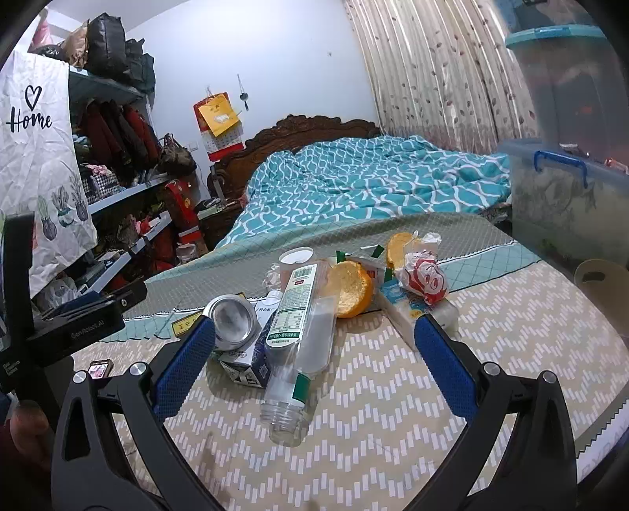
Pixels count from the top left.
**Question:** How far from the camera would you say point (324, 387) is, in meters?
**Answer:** 0.261 m

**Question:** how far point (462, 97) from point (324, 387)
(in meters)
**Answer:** 1.638 m

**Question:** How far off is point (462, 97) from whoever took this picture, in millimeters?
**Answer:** 1051 mm

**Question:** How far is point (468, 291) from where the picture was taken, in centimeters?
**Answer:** 31.9 cm

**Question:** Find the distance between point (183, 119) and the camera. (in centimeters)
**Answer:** 194.4 cm

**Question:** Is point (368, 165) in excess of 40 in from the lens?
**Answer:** yes

